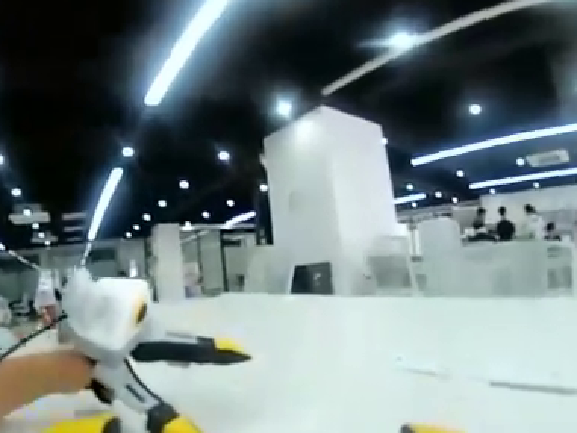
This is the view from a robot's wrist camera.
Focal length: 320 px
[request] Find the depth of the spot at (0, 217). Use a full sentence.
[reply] Relative to the camera, the spot at (0, 217) sits at a depth of 3.78 m.
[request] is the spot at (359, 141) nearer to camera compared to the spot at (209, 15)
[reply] no
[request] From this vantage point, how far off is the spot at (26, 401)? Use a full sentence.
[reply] The distance from the camera to the spot at (26, 401) is 0.20 m.
